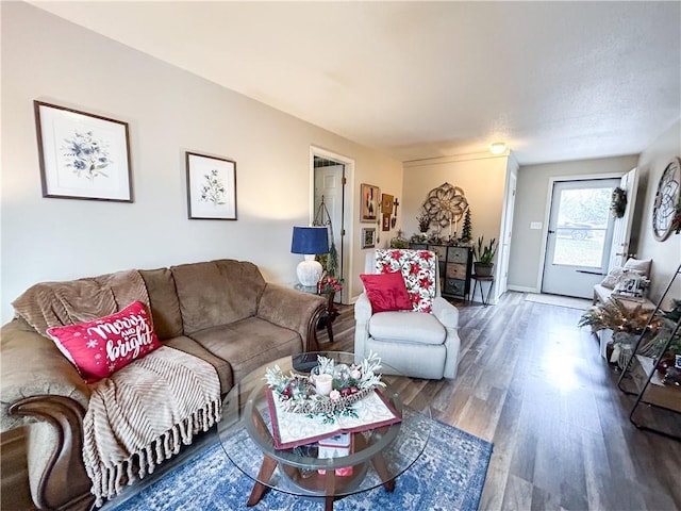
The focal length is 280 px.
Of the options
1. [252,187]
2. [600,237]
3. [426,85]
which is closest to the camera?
[426,85]

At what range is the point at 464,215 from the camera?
14.8 ft

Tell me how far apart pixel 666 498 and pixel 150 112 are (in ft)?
11.7

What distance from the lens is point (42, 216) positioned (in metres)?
1.59

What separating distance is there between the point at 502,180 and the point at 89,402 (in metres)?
4.81

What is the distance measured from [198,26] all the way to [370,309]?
2172mm

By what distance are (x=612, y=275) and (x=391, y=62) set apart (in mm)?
3626

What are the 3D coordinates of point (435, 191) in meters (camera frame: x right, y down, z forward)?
(1.60, -1.08, 4.74)

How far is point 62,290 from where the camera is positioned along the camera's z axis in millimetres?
1558

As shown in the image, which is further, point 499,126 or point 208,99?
point 499,126

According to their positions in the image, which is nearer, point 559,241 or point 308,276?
point 308,276

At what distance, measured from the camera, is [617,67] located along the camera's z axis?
6.24 ft

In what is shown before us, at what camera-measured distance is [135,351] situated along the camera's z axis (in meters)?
1.54

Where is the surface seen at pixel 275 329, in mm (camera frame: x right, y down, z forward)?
(-488, 552, 2104)

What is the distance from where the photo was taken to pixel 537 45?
5.56 feet

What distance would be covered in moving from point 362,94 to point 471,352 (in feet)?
8.51

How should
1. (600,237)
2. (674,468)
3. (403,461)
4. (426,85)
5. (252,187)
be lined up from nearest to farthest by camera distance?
(403,461) → (674,468) → (426,85) → (252,187) → (600,237)

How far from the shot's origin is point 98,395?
47.8 inches

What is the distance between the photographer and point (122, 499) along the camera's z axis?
1.25 metres

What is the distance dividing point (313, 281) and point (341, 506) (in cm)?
189

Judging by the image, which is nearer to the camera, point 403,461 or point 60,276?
point 403,461

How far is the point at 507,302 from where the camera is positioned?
4.48 metres

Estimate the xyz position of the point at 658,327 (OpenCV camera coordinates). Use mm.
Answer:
(2357, 533, 2092)
